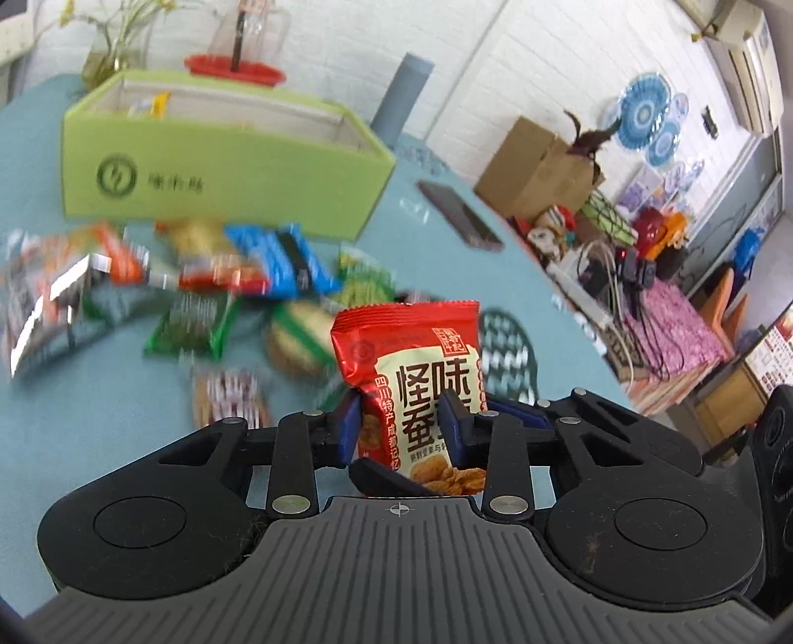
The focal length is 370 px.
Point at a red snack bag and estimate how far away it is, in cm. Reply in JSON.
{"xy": [412, 357], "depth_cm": 15.0}
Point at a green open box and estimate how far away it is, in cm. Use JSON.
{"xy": [218, 169], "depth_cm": 24.0}
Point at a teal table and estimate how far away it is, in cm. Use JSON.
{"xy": [89, 377], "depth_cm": 14.7}
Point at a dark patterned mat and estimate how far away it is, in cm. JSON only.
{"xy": [506, 352], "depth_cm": 34.1}
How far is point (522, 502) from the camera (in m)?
0.062
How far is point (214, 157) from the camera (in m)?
0.231
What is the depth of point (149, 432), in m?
0.150
